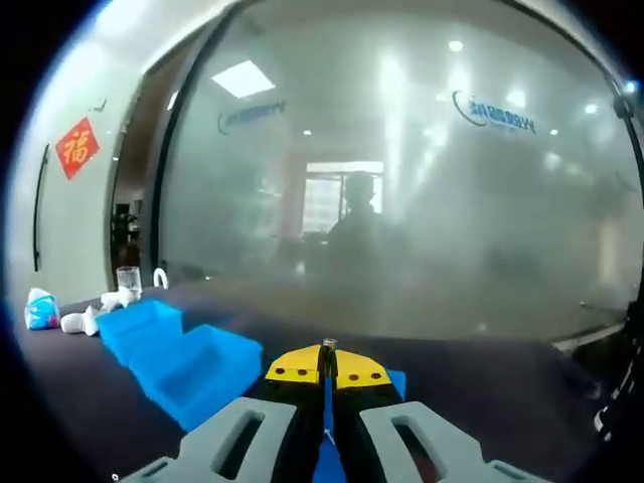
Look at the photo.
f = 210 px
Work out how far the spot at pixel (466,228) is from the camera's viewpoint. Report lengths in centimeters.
36.0 centimeters
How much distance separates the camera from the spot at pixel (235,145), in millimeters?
487 millimeters
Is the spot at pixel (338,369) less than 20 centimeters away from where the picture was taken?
yep
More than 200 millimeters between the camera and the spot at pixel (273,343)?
yep
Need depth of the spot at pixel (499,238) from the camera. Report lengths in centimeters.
34.1 centimeters
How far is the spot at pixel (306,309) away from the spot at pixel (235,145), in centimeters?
46.5 centimeters
